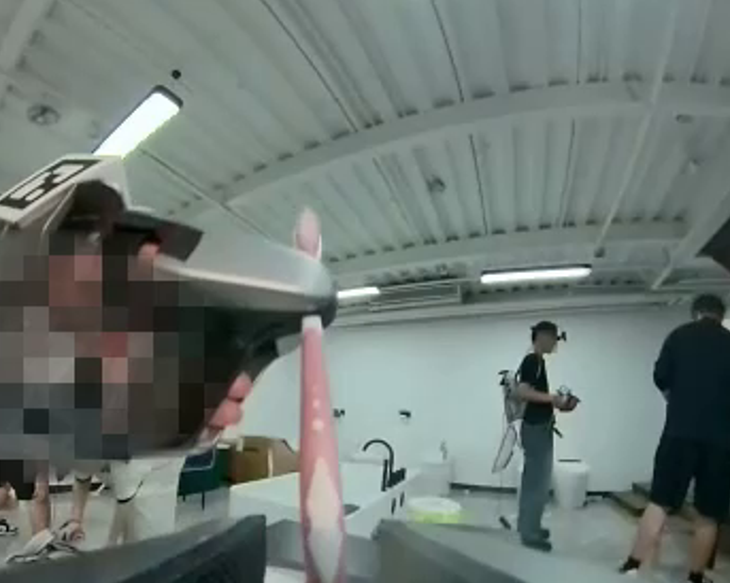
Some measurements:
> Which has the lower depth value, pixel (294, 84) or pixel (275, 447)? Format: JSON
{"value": "pixel (294, 84)"}
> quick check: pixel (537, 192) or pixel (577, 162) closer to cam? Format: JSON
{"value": "pixel (577, 162)"}
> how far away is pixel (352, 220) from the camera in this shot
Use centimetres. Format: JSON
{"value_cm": 320}
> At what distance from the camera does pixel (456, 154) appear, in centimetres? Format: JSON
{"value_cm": 238}
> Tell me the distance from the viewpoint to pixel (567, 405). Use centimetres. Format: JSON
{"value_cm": 207}
